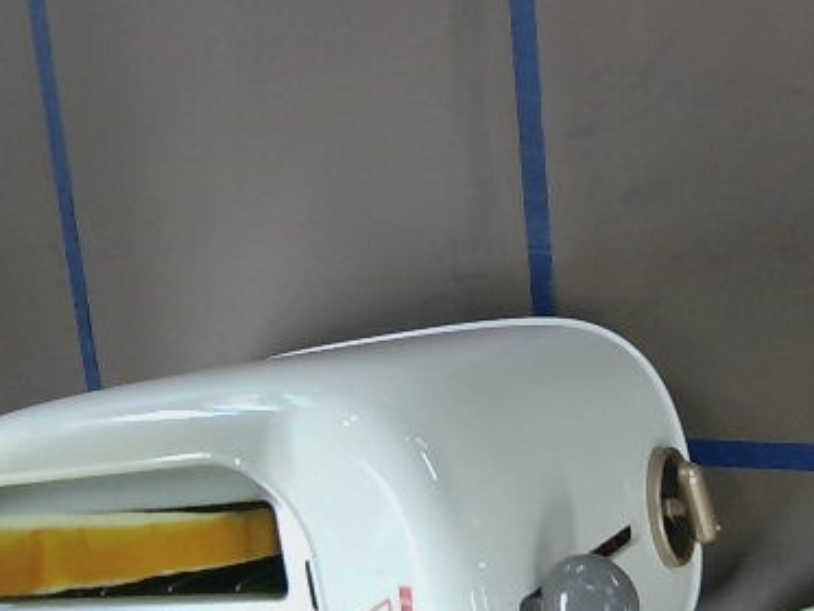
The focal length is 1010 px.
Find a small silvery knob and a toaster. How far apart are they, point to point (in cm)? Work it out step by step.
Small silvery knob: at (590, 607), depth ≈ 23.8 cm
Toaster: at (483, 498), depth ≈ 24.2 cm
Difference in the image plane ≈ 3.6 cm
Depth difference = 24.2 - 23.8 = 0.4 cm
Distance = sqrt(difference in the image plane^2 + depth difference^2) = sqrt(3.6^2 + 0.4^2) = 3.6 cm
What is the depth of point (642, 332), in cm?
37.5
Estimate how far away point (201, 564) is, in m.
0.257
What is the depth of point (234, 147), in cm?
43.4
